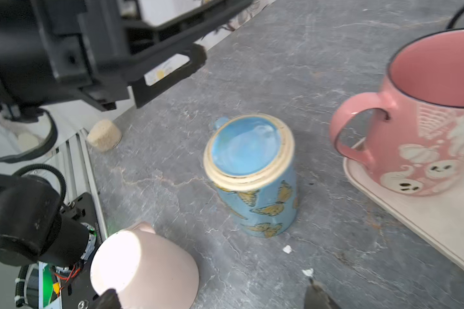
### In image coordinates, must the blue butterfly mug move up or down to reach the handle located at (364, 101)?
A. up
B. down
A

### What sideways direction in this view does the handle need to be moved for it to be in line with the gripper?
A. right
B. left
B

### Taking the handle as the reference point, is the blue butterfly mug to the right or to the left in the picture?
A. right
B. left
B

